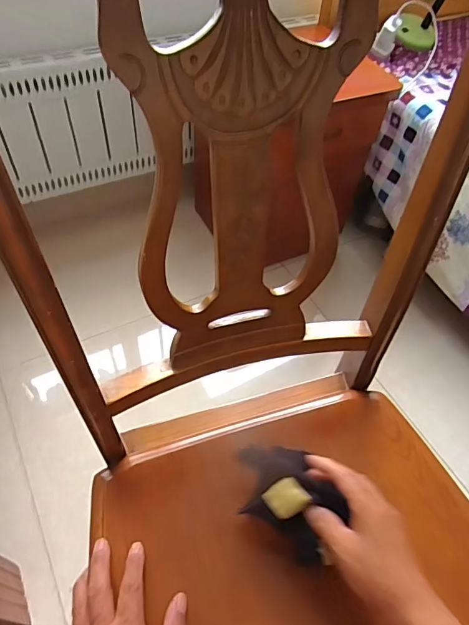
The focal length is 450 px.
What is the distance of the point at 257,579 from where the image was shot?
44.2 cm

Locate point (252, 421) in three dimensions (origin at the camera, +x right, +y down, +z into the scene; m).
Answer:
(0.023, 0.134, 0.550)

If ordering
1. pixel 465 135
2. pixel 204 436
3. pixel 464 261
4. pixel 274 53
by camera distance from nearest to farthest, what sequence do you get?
pixel 274 53
pixel 465 135
pixel 204 436
pixel 464 261

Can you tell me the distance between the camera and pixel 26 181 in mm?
1121

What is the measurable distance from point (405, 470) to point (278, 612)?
212 mm

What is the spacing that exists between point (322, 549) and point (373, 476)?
0.147 metres

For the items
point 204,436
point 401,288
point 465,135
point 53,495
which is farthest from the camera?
point 53,495

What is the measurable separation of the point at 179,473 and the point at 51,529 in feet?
1.629

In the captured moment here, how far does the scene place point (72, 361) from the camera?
39.0 cm

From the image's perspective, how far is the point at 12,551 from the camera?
80.8cm

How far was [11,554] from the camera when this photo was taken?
2.639 feet

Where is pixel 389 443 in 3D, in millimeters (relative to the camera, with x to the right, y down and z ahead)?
(188, 159, 541)

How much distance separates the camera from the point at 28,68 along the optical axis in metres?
0.986

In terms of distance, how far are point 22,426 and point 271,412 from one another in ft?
2.108

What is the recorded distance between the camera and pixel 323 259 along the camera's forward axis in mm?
450

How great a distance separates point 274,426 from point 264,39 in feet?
1.319

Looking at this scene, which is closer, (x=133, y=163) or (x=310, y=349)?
(x=310, y=349)

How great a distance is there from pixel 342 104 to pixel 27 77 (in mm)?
718

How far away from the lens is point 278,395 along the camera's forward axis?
1.972 ft

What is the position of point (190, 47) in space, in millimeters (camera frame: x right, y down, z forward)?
(-30, -179, 301)

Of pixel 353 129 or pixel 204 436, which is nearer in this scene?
pixel 204 436

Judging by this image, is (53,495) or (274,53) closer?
(274,53)

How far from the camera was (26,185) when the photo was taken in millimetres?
1129
